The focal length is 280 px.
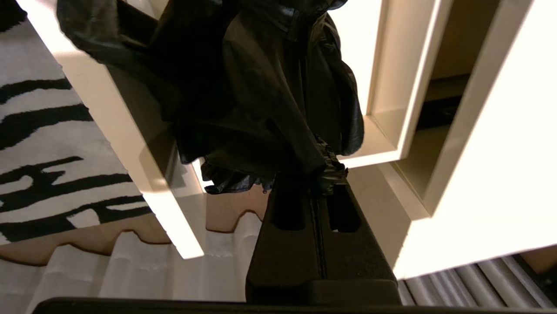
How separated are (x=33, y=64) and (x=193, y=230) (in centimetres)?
49.1

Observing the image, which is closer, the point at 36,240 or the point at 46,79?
the point at 46,79

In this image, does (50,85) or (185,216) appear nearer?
(185,216)

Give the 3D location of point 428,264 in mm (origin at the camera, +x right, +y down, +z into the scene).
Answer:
(179, 126, 334)

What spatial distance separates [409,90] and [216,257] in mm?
761

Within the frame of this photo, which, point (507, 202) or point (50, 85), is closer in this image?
point (507, 202)

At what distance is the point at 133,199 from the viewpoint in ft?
2.37

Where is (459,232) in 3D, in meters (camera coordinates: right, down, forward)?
(0.188, 0.077, 0.291)

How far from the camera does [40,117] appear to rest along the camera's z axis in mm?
537

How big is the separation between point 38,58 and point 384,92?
1.852 feet

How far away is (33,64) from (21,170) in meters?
0.26

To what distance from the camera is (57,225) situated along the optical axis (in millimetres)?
724

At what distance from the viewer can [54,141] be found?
22.60 inches

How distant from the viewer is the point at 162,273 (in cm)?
80.7

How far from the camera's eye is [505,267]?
579 millimetres

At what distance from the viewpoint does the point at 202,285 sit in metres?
0.77

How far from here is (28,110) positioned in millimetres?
524

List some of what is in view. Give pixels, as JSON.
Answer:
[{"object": "umbrella", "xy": [261, 87]}]
